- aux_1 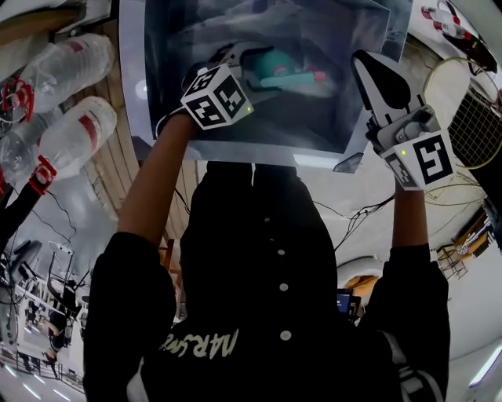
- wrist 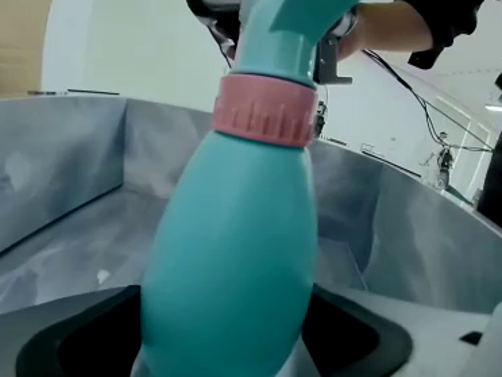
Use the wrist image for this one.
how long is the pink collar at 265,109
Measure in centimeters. ~2.9 cm
